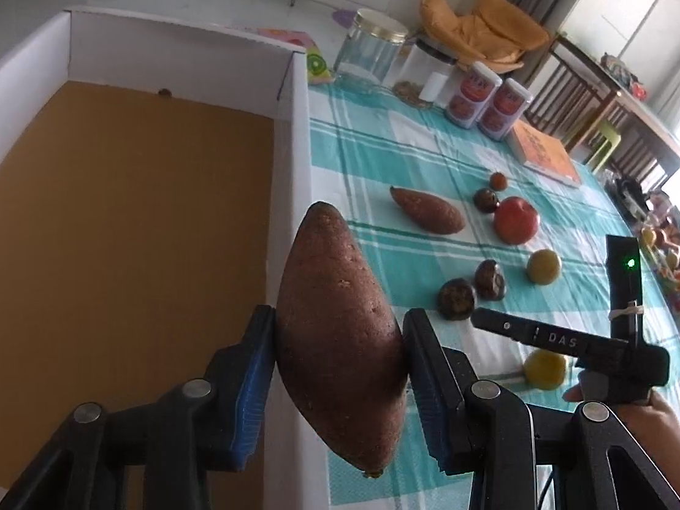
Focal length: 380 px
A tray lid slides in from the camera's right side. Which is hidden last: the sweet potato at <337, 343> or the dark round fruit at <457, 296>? The sweet potato.
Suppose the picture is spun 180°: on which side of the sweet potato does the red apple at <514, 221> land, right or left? Left.
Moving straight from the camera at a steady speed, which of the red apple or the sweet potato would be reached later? The red apple.
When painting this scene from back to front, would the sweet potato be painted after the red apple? Yes.
